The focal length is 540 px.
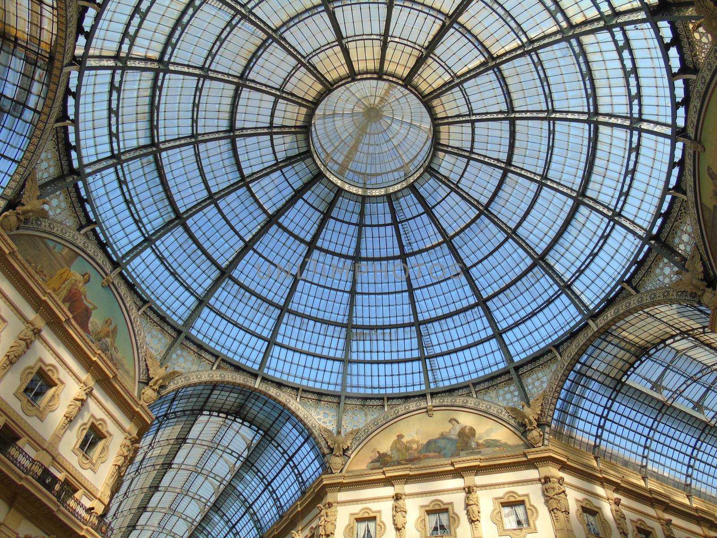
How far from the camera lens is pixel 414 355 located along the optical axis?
38938 mm

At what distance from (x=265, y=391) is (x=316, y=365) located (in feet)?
14.8

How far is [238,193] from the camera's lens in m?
35.6

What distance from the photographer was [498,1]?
27656mm

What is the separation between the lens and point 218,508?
48938 millimetres

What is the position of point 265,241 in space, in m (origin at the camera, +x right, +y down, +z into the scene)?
(-6.48, -1.90, 37.59)

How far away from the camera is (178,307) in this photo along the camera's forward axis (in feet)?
114

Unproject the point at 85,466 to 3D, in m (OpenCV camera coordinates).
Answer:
(-12.92, 9.35, 25.44)

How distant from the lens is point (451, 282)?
38.6 m

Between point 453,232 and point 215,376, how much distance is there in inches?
738

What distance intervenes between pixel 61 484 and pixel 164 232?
1493 cm

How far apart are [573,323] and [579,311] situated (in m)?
1.07

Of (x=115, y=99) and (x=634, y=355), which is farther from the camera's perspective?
(x=634, y=355)

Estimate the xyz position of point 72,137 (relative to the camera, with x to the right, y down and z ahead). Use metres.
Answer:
(-14.10, -6.47, 26.50)

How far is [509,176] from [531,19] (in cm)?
966

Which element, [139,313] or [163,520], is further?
[163,520]

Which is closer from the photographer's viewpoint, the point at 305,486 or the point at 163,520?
the point at 305,486

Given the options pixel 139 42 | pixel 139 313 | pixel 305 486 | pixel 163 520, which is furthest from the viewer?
pixel 163 520

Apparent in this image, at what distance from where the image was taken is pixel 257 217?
36938mm

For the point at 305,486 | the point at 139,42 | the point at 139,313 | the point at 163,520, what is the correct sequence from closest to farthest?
the point at 139,42 → the point at 139,313 → the point at 305,486 → the point at 163,520

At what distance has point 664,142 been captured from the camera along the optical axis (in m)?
26.0

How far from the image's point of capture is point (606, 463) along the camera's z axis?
1355 inches

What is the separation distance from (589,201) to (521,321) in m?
9.66
